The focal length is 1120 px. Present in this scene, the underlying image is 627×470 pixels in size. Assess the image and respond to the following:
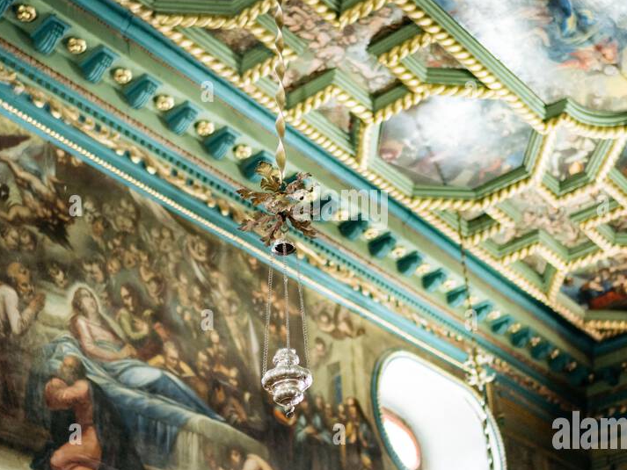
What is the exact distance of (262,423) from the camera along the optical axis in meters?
10.6

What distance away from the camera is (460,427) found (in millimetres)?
13988

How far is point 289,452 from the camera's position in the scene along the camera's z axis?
35.4 feet

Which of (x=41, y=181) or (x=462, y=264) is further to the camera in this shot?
(x=462, y=264)

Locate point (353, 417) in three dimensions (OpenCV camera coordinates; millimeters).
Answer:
(422, 1948, 11902)

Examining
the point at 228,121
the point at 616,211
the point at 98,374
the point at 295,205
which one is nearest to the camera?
the point at 295,205

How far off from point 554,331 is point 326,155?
5.07 m

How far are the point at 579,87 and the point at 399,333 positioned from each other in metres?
3.61

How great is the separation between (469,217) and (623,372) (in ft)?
13.8

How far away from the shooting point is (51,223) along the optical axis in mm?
9613

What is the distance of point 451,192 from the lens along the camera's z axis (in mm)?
13299

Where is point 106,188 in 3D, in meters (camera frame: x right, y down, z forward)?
(-1.89, -0.43, 10.30)

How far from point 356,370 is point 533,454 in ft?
12.4

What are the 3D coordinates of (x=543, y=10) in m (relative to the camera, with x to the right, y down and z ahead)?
(2.24, -2.19, 10.86)

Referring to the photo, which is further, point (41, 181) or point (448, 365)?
point (448, 365)

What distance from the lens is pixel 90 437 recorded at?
8894 mm

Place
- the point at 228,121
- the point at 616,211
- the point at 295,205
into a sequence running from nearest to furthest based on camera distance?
the point at 295,205
the point at 228,121
the point at 616,211

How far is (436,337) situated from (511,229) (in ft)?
5.45

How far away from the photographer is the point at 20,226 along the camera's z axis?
30.6 ft

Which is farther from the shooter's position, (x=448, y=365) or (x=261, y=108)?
(x=448, y=365)

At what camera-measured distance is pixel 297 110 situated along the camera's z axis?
450 inches

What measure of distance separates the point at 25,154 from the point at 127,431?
256 centimetres

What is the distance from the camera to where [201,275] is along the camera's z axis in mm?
10853
